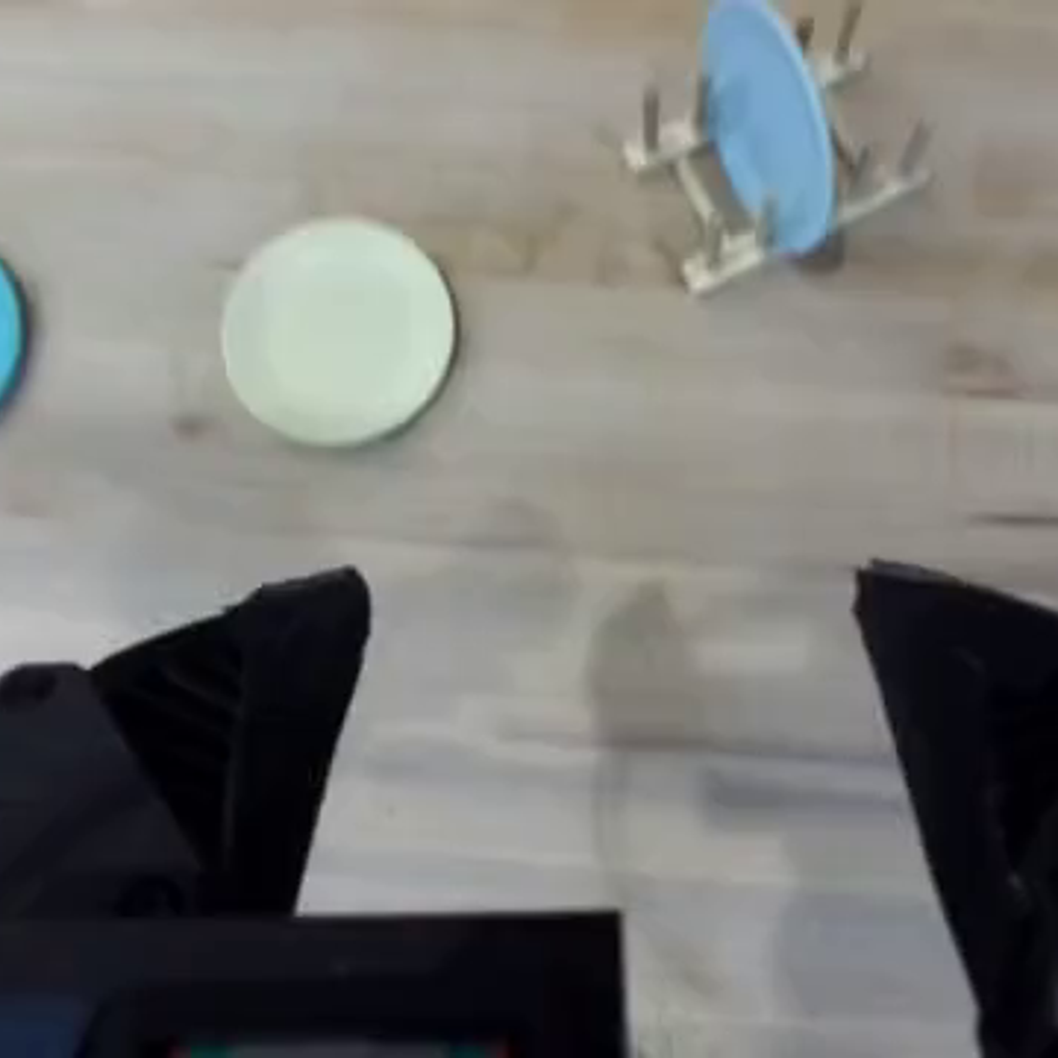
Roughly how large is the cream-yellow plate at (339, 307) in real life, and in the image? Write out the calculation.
Actual size ≈ 11.5 cm
Edge pixels: (224, 332), (454, 332)
Size in the image = 454 - 224 = 230 px
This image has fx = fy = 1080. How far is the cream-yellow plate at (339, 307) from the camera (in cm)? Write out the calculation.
Distance from the camera = focal length · actual size / size in the image = 1080 · 11.5 / 230 = 54.0 cm
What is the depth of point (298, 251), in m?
0.54
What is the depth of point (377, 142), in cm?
54.5
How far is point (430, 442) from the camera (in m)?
0.53
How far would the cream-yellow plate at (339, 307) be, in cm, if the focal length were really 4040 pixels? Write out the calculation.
Distance from the camera = focal length · actual size / size in the image = 4040 · 11.5 / 230 = 202.0 cm
